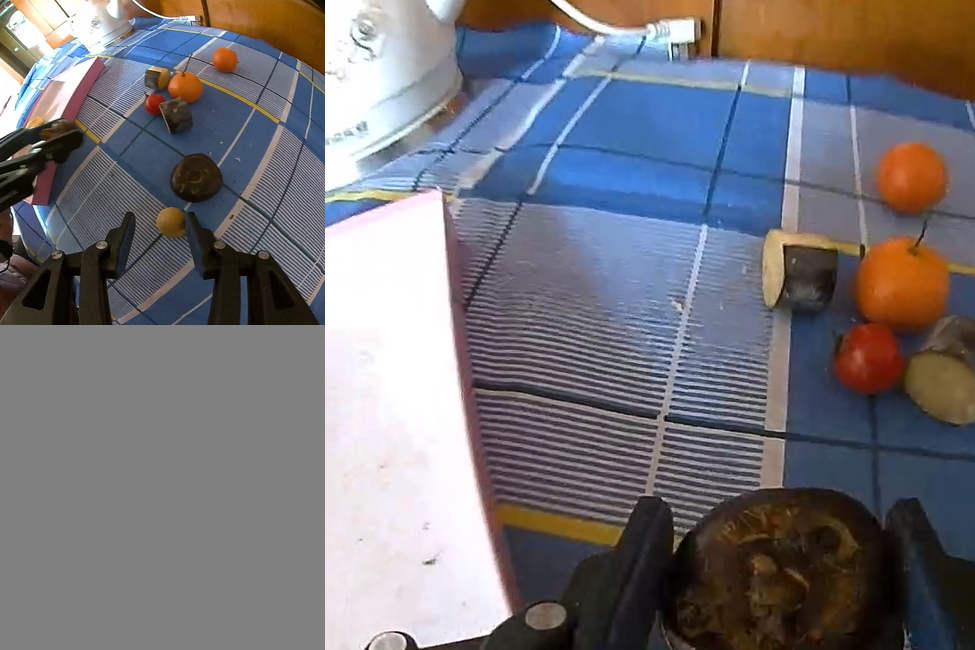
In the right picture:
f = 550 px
Question: Estimate the distance from the camera to pixel (723, 458). Use cm. Round it. Answer in JSON.
Answer: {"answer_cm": 18}

Question: At what distance from the camera does pixel (768, 89) appear in cm? Round it. Answer in JSON.
Answer: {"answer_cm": 35}

Question: For this image, determine the depth of the dark brown round fruit near (781, 606). Use cm. Round it. Answer in JSON.
Answer: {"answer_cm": 8}

